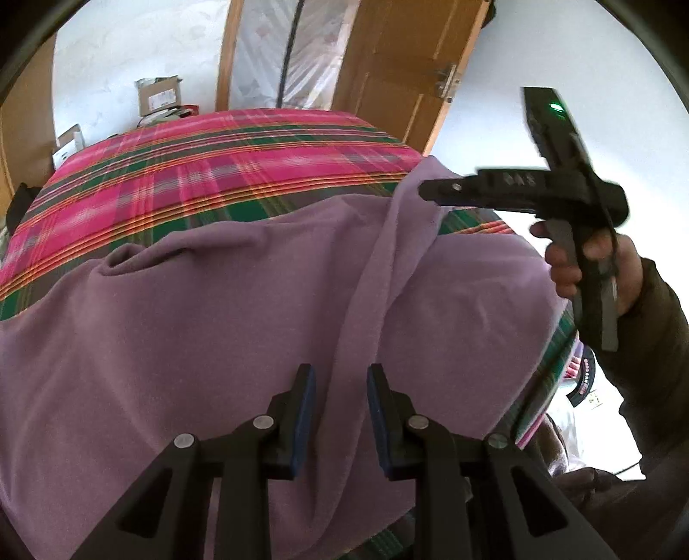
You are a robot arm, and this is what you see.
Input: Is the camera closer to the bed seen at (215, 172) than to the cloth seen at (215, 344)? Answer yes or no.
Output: No.
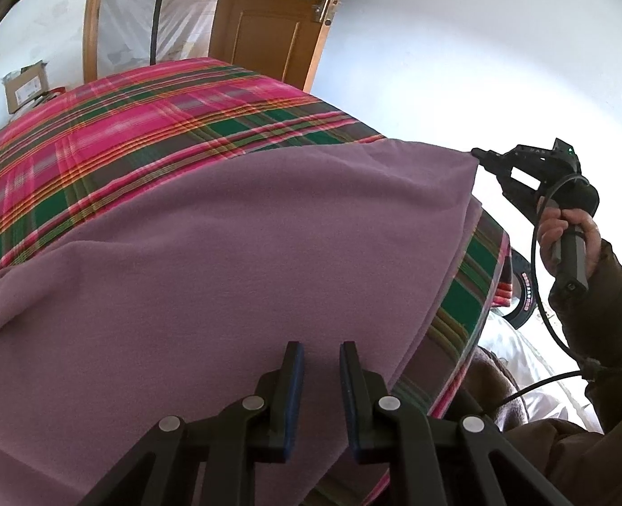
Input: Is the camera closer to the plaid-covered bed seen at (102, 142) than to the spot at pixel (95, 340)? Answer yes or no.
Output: No.
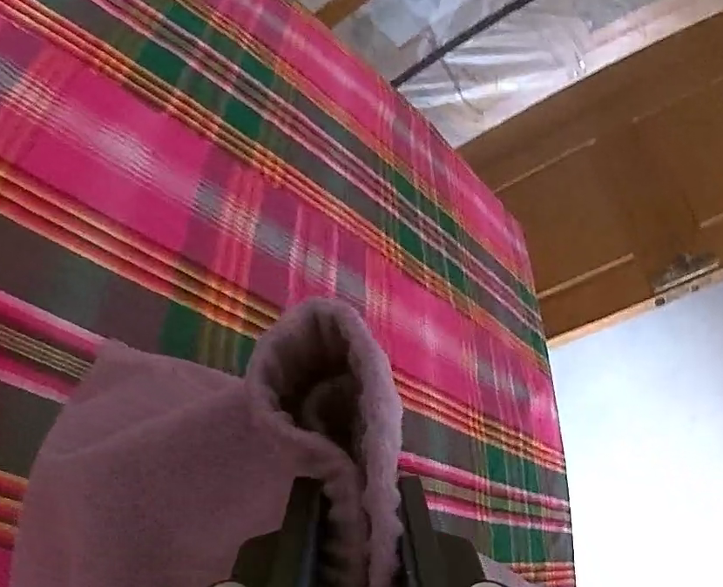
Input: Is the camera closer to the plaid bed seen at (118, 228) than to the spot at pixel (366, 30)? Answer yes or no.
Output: Yes.
